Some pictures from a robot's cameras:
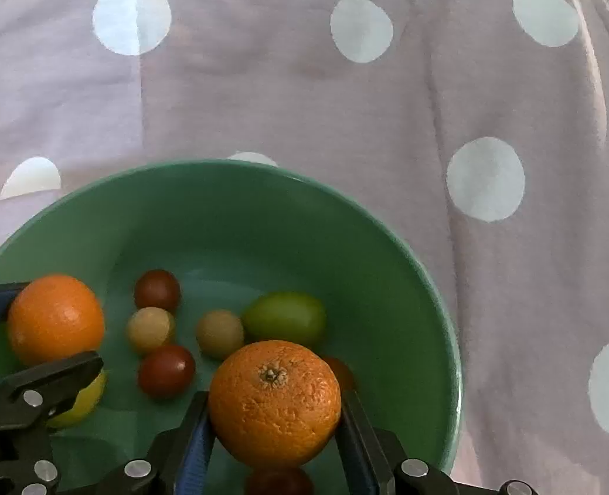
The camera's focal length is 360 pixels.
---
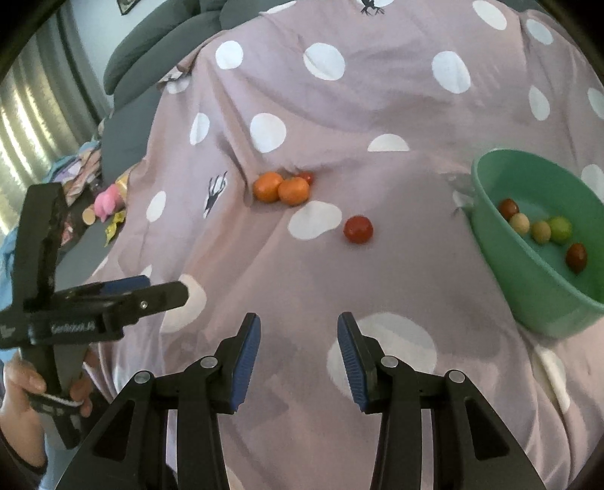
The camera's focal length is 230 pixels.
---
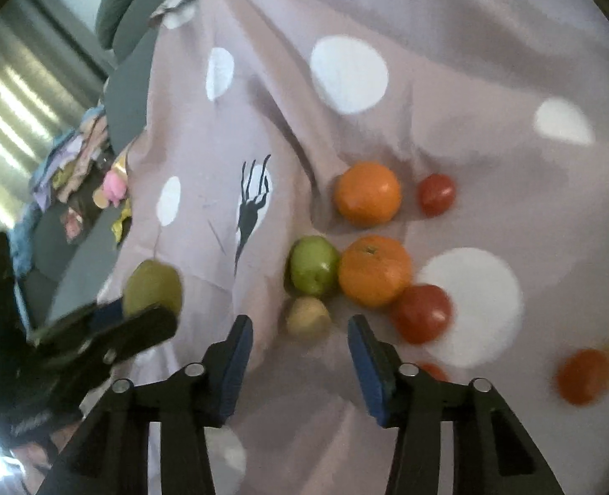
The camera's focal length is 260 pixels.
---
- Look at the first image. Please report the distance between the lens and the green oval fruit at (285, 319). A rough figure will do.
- 7 inches.
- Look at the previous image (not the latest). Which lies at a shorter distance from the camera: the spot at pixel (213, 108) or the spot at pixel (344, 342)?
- The spot at pixel (344, 342).
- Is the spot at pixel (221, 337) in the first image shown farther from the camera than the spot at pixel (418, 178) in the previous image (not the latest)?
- Nope.
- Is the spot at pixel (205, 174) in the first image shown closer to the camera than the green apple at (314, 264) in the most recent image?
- Nope.
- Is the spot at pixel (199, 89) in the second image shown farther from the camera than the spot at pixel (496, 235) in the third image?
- Yep.
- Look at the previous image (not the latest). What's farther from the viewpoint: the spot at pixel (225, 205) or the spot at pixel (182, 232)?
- The spot at pixel (182, 232).
